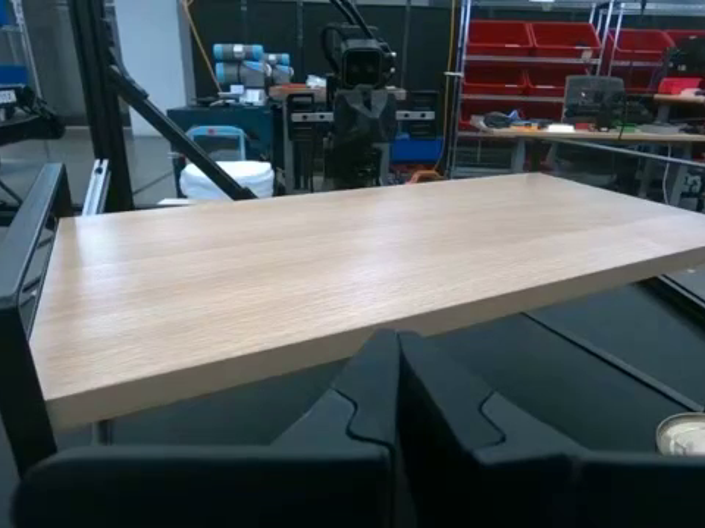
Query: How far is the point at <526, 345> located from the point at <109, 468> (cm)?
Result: From the point at <526, 345> to the point at <109, 468> it is 45.7 cm.
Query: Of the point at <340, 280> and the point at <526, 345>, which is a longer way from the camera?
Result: Of the two, the point at <340, 280> and the point at <526, 345>, the farther is the point at <526, 345>.
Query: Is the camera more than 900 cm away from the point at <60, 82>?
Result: no
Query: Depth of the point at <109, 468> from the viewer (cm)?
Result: The distance between the lens and the point at <109, 468> is 3.4 cm.
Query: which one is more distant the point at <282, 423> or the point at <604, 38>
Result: Between the point at <282, 423> and the point at <604, 38>, the object deeper in the scene is the point at <604, 38>.
